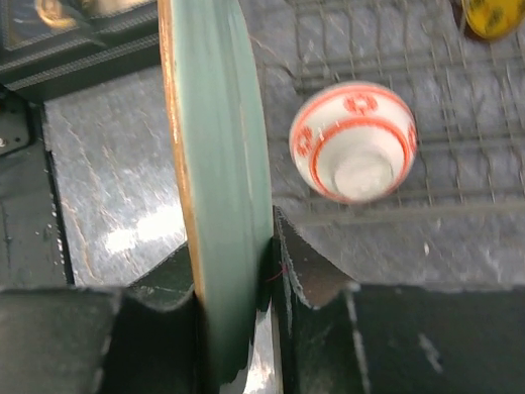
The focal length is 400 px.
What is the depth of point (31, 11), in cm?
44.2
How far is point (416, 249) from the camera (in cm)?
37.5
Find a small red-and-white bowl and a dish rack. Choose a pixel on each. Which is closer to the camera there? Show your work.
Small red-and-white bowl: at (352, 136), depth ≈ 31.5 cm
Dish rack: at (494, 106), depth ≈ 40.1 cm
Compare the depths: 31.5 < 40.1
Answer: small red-and-white bowl
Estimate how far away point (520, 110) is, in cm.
39.6
